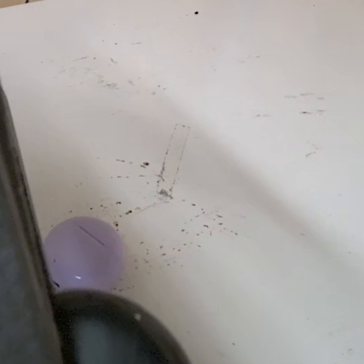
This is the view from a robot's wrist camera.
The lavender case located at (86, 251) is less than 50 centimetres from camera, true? Yes
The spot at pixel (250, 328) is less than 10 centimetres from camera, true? No
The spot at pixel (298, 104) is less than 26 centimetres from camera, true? No
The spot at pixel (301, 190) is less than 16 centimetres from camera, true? No
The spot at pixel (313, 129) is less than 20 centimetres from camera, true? No
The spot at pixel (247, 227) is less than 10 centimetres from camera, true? No
